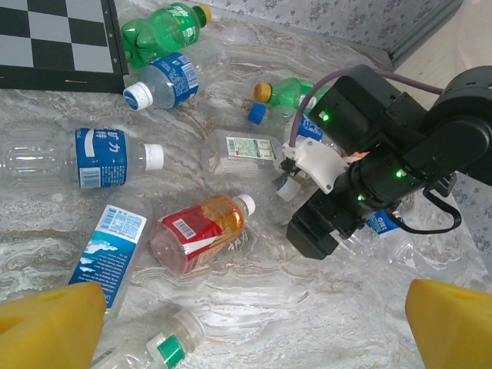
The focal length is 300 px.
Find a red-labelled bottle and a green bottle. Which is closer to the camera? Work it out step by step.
Red-labelled bottle: pixel (198, 231), depth ~ 31.0 cm
Green bottle: pixel (162, 29), depth ~ 40.5 cm
Depths: 31.0 < 40.5
Closer: red-labelled bottle
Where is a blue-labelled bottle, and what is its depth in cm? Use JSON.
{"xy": [101, 157], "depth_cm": 29.9}
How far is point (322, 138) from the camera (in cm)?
46.9
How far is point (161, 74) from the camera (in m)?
0.371
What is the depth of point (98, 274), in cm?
26.5
